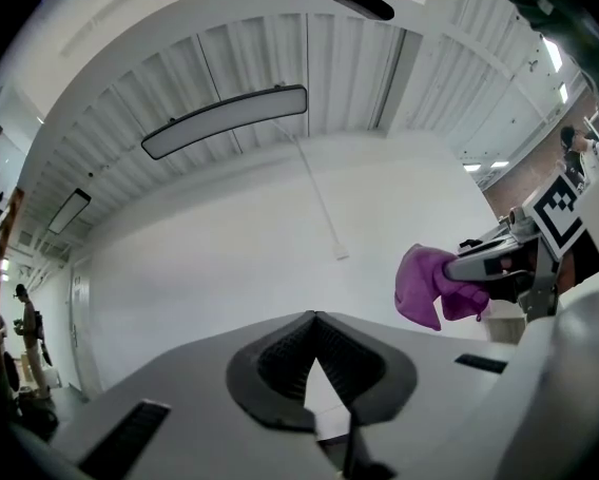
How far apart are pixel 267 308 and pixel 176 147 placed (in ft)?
4.07

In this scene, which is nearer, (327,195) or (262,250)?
(262,250)

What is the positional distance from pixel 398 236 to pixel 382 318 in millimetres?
584

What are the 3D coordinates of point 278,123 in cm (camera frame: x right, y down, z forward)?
(-20.5, -106.8, 126.7)

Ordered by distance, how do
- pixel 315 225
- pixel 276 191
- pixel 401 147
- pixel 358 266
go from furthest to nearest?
pixel 401 147, pixel 276 191, pixel 315 225, pixel 358 266

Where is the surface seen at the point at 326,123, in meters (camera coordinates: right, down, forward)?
(0.256, -1.171, 1.366)

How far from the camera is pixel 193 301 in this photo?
0.98m

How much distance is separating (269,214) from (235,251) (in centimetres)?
36.1

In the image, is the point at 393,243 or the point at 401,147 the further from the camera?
the point at 401,147

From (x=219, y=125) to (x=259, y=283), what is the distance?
105.9cm

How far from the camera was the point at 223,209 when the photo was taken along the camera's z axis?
1.22 metres

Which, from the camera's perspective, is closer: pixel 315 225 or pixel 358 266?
pixel 358 266

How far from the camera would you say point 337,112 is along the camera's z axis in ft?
4.12

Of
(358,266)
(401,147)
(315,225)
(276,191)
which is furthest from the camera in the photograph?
(401,147)

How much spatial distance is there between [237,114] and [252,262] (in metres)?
0.96

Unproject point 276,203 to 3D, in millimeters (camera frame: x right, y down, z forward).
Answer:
(-176, -284, 1201)

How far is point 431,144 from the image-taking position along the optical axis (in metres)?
1.43

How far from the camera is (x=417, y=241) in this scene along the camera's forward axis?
40.10 inches

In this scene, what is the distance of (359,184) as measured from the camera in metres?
1.22

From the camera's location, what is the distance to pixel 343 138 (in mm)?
1452

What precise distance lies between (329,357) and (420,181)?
170.8 centimetres

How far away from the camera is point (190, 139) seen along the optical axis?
33.58 inches

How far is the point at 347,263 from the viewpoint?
3.287ft
